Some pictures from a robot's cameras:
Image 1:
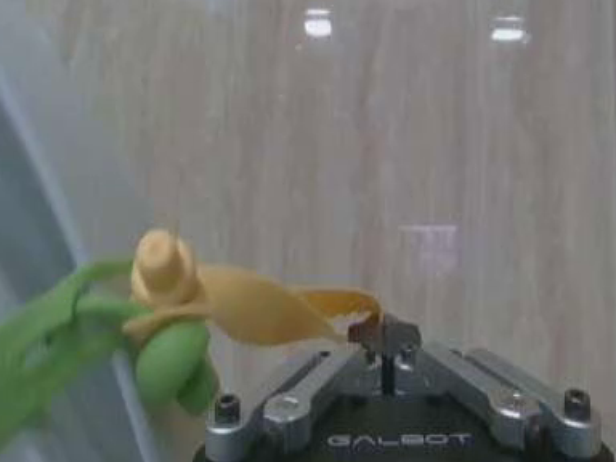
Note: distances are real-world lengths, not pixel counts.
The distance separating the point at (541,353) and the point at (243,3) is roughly 480 mm.
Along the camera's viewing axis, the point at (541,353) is 579 mm out.
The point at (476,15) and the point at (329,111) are 200 mm apart.
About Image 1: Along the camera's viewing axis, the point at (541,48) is 579 mm out.
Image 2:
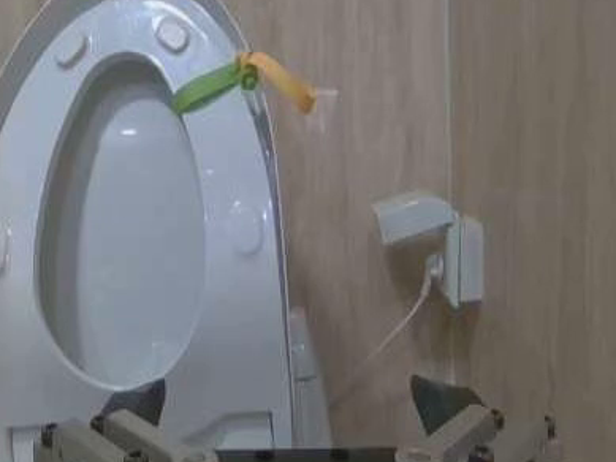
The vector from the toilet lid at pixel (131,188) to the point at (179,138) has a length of 78 mm.
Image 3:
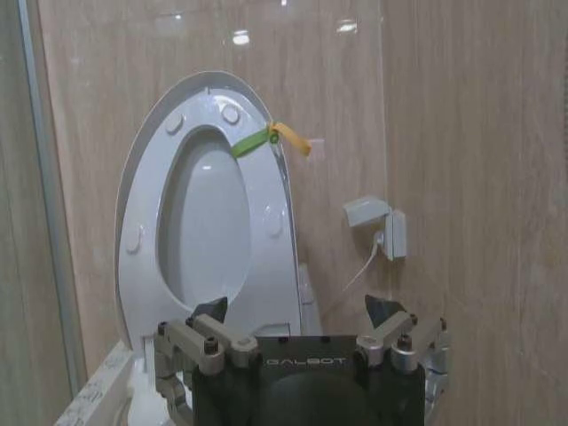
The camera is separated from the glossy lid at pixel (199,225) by 652 mm.
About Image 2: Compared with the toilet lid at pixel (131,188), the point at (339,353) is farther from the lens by 312 mm.
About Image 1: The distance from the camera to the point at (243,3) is 646 mm.
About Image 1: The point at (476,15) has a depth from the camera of 596 mm.
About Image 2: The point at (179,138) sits 636 mm from the camera.
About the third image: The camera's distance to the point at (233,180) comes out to 650 mm.
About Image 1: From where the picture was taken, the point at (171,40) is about 661 mm away.
